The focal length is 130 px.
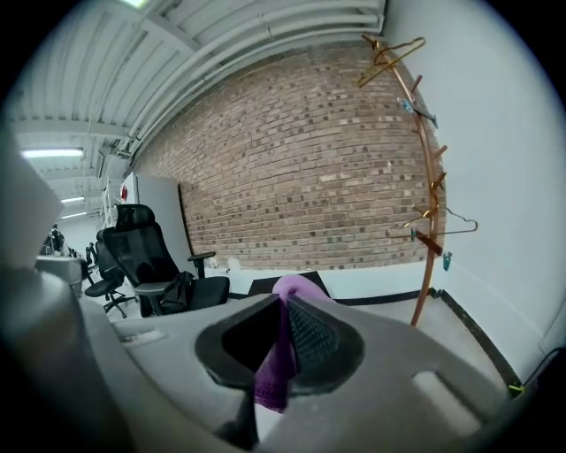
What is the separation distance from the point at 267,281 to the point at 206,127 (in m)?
1.59

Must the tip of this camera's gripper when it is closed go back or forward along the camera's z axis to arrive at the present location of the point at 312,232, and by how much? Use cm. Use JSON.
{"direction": "forward", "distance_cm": 92.5}

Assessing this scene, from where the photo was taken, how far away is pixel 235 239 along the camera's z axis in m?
1.25

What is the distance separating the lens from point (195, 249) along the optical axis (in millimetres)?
1461

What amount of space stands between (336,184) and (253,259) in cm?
97.3

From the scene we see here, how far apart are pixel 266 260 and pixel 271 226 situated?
32.2cm

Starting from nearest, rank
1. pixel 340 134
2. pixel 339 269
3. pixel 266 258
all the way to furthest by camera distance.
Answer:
1. pixel 340 134
2. pixel 339 269
3. pixel 266 258

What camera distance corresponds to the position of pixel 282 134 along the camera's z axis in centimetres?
93.8

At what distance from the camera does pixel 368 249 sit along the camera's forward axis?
932mm

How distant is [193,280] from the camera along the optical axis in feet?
3.04

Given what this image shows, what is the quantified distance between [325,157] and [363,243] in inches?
27.99

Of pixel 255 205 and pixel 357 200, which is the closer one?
pixel 357 200

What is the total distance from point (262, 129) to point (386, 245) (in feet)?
4.51

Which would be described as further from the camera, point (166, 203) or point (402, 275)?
point (166, 203)

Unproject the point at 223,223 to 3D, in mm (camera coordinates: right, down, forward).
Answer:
(-607, -36, 1256)

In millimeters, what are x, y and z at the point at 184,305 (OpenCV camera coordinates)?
(-587, 461, 609)

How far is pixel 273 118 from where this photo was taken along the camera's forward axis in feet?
3.03

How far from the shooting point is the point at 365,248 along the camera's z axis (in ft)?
3.08

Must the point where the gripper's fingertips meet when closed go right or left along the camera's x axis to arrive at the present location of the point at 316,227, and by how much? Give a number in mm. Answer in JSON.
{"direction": "right", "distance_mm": 250}

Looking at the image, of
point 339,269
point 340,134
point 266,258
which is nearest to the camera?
point 340,134

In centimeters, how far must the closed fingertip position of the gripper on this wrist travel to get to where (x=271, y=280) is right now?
73.0

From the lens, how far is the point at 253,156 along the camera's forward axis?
3.407 feet

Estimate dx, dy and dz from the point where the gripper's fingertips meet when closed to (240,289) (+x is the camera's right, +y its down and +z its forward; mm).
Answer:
(-450, 604, 1184)

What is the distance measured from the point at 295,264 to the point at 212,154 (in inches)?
51.96

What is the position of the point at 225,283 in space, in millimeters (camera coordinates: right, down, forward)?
(-436, 414, 891)

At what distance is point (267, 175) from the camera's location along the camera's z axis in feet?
3.41

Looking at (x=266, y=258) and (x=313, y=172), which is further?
(x=266, y=258)
